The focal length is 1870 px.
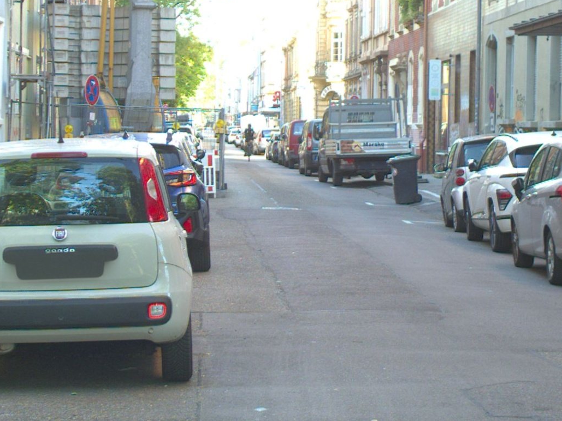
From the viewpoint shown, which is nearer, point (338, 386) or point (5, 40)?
point (338, 386)

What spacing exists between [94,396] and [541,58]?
34.1 m

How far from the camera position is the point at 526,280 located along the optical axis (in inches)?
798

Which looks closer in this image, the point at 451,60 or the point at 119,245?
the point at 119,245

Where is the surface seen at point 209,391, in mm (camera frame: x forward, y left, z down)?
(11627, 443, 1117)

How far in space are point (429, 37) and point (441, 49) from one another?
14.8 ft

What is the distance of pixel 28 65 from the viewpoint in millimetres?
42948

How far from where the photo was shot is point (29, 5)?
3933cm

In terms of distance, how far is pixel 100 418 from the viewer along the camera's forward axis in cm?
1046

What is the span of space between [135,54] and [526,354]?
33226 millimetres

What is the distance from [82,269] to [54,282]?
186 mm

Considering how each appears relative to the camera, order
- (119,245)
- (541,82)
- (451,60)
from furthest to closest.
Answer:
(451,60) > (541,82) > (119,245)

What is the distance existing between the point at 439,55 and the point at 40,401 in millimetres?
54423

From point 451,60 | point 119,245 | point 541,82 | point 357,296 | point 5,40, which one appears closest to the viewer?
point 119,245

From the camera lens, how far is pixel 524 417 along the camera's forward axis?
10.5 metres

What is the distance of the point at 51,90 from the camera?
49.0 meters

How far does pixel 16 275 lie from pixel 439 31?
53305mm

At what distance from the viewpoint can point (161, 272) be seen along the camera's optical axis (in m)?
11.4

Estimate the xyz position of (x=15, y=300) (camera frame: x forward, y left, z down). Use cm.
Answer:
(1121, 159, 54)

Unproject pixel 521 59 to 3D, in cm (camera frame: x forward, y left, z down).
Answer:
(4703, -599, -377)

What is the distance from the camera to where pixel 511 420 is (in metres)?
10.3

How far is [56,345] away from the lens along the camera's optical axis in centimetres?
1128
